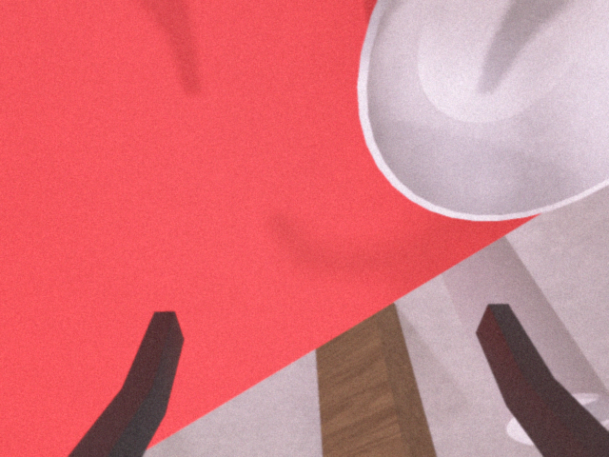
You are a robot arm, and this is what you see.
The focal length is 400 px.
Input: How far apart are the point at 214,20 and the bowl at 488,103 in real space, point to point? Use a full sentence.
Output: A string stretched from the point at 214,20 to the bowl at 488,103 would measure 12.2 cm.
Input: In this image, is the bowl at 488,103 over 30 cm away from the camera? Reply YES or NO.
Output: NO.
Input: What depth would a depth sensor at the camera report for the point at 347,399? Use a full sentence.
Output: The point at 347,399 has a depth from the camera of 135.2 cm.
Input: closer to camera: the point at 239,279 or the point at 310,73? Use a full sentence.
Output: Looking at the point at 239,279 and the point at 310,73, what sits nearer the lens is the point at 310,73.
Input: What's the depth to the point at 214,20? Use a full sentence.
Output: Along the camera's viewing axis, the point at 214,20 is 15.8 cm out.
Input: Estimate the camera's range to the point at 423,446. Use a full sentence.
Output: The image puts the point at 423,446 at a depth of 120.4 cm.
